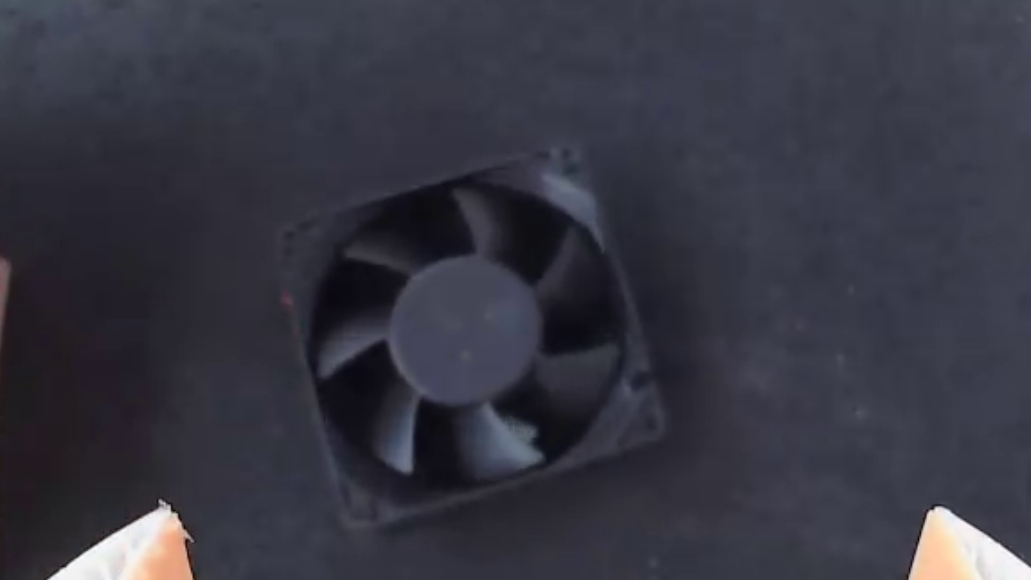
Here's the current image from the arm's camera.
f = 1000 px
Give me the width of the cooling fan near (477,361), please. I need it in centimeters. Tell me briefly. 9.2cm, roughly.
